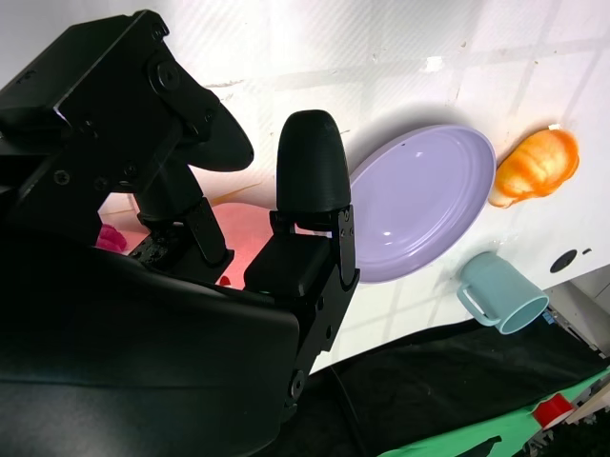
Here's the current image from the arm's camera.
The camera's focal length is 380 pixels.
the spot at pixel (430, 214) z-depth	17 in
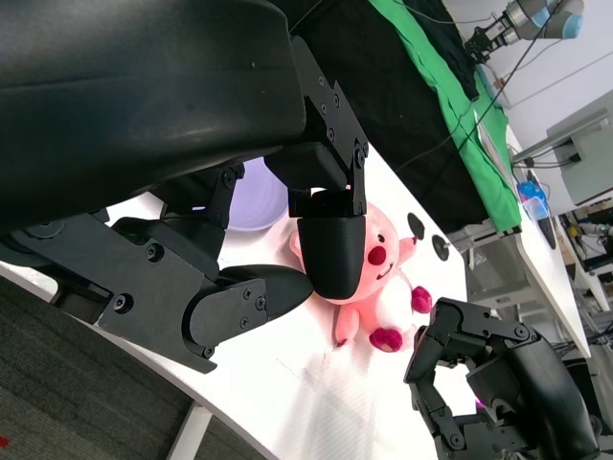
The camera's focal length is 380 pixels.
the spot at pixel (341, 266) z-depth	6 in
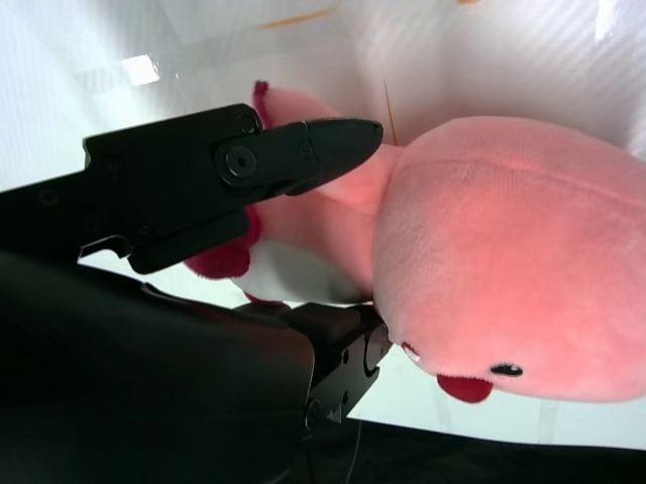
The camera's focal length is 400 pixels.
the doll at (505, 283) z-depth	5 in
